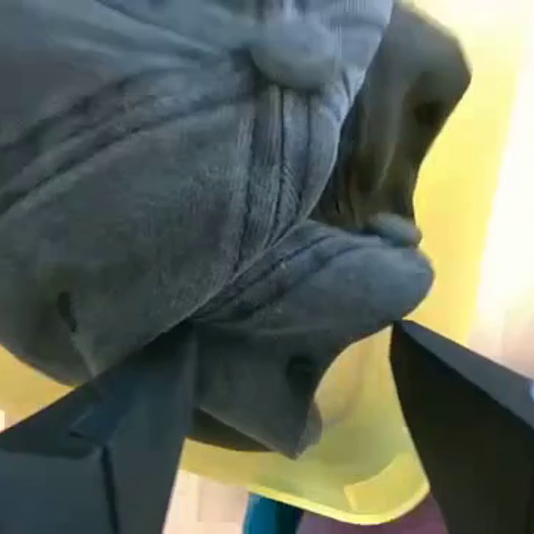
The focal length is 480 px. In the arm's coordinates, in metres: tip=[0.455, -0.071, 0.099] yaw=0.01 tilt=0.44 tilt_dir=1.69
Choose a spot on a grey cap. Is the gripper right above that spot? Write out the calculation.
Grey cap: at (157, 195)
Where the gripper would land: (304, 349)
Offset right in the picture ≈ -0.026 m
Offset up in the picture ≈ 0.029 m
Picture right, in the arm's axes = (cos(yaw), sin(yaw)) = (cos(0.01), sin(0.01)) = (1.000, 0.010)
Picture up, in the arm's axes = (-sin(yaw), cos(yaw)) = (-0.010, 1.000)
Move = offset right · picture right + offset up · picture up = -0.026 · (1.000, 0.010) + 0.029 · (-0.010, 1.000) = (-0.026, 0.029) m
Goal = tip + move = (0.455, -0.071) + (-0.026, 0.029) = (0.429, -0.042) m
Distance to move = √((-0.026)² + 0.029²) = 0.039 m
Lined up (within 0.02 m)? 0.039 ≥ 0.02, so no
